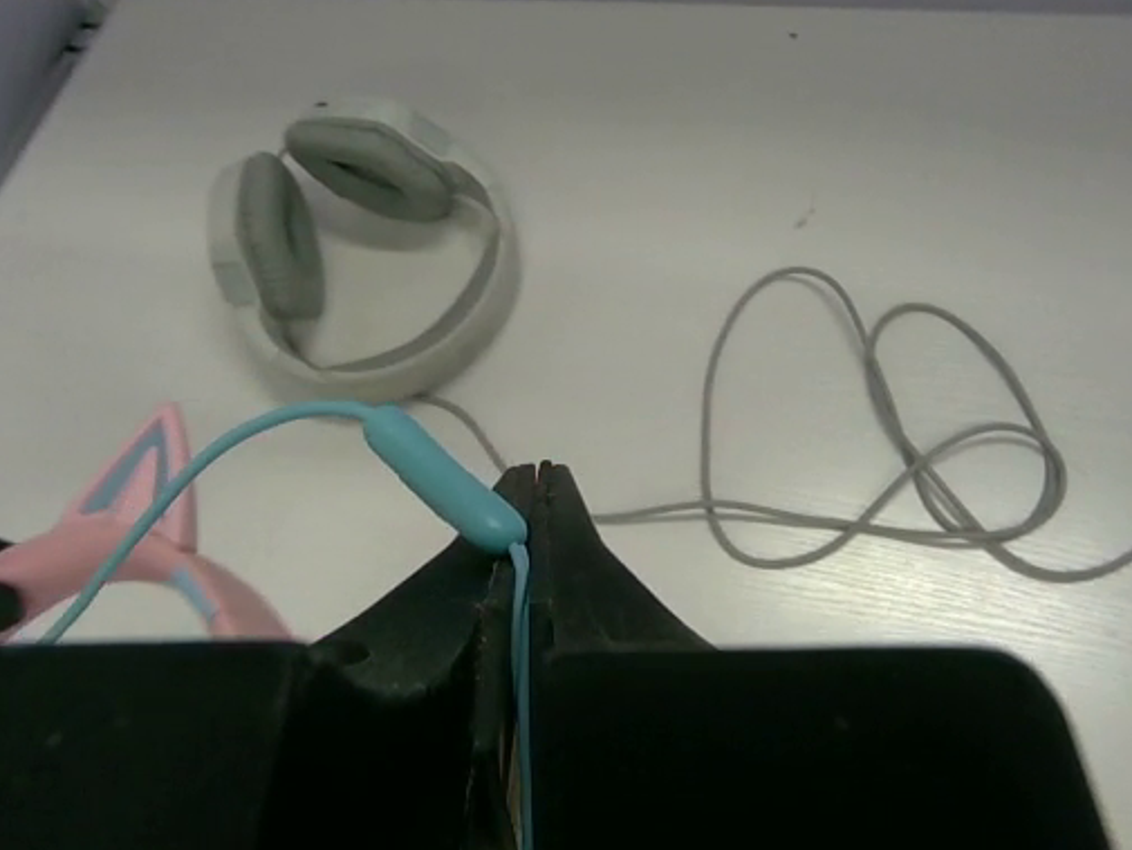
[request] With x set to the cat ear's center column, would img[:, :x] contain the grey-white headset's center?
[reply] no
[request] With scissors working down from the picture's top, which of the grey-white headset or the cat ear do they reach first?
[reply] the grey-white headset
[request] A curtain drawn across the picture starting from the left side would cover which first, the cat ear or the grey-white headset?
[reply] the cat ear
[request] If the camera fired its flash, would the cat ear catch less of that light than the grey-white headset?
[reply] no
[request] Plotting raw top-origin pixel (x, y) centers on a standard y-up chart, which point sits nearer the chart's top, the cat ear or the grey-white headset?
[reply] the cat ear
